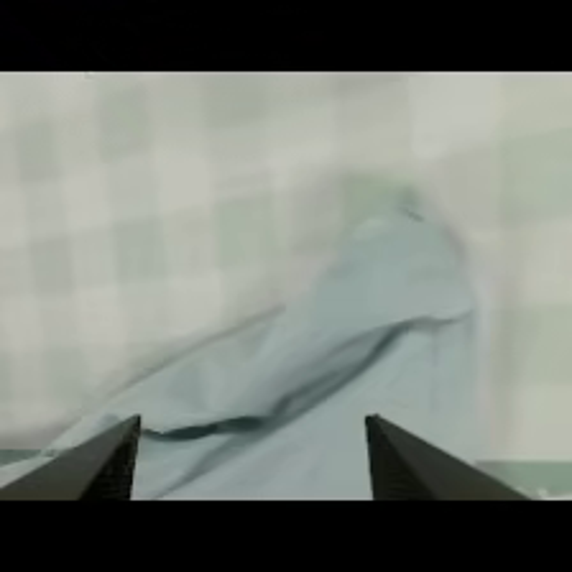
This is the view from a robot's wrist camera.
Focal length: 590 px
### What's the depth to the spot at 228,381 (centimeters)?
37 cm

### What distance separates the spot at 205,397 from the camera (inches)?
15 in

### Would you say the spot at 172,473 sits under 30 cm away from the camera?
no

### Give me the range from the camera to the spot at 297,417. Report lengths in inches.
14 in

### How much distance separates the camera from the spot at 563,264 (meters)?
0.27 m

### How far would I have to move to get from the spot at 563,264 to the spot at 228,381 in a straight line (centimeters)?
19 cm

